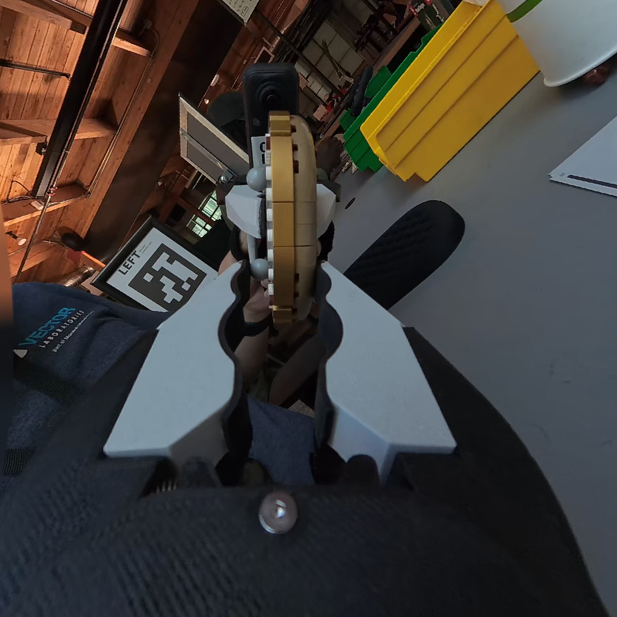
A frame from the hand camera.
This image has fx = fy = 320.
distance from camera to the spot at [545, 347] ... 189mm.
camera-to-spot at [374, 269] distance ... 378mm.
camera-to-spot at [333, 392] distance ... 76mm.
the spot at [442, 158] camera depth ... 432mm.
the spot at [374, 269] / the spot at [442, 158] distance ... 194mm.
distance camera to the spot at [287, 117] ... 122mm.
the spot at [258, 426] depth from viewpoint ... 305mm.
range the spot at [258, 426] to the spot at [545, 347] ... 230mm.
